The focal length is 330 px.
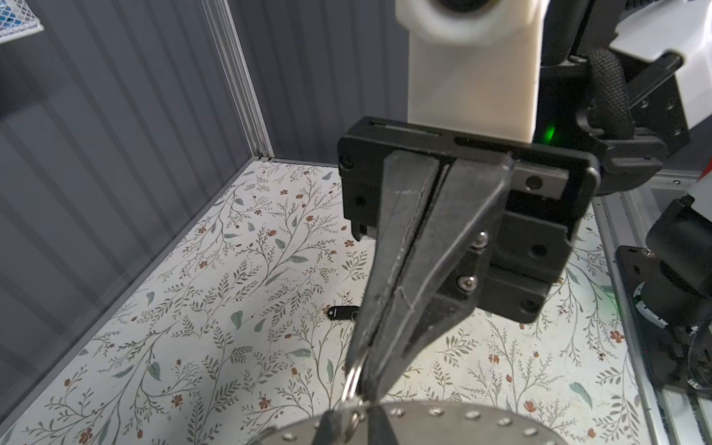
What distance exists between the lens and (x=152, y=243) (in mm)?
615

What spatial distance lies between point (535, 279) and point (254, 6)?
2.370 feet

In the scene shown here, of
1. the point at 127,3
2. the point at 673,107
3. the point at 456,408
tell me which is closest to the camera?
the point at 456,408

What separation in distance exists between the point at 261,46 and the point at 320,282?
497 mm

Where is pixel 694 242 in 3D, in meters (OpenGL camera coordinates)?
(0.329, -0.019, -0.325)

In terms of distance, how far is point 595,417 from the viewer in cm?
33.9

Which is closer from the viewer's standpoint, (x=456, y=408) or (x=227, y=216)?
(x=456, y=408)

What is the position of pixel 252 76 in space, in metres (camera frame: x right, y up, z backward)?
(-0.236, 0.307, -0.760)

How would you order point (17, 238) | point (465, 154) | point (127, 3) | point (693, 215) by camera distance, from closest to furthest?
point (465, 154), point (693, 215), point (17, 238), point (127, 3)

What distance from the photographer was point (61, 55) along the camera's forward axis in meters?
0.450

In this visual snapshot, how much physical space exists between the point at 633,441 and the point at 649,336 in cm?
12.1

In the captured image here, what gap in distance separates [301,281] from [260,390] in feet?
0.534

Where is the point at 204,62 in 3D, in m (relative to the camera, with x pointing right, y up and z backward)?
(-0.310, 0.305, -0.685)

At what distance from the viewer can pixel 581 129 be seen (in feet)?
0.623

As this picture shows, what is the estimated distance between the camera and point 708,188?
316 millimetres

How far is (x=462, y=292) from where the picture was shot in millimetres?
135

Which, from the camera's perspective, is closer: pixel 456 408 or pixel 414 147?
pixel 456 408

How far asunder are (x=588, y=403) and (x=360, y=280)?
0.304 metres

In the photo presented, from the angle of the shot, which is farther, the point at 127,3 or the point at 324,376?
the point at 127,3

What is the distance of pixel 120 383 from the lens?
1.393 feet

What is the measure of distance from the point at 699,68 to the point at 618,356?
32.1cm

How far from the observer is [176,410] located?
0.391m

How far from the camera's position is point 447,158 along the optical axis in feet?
0.411
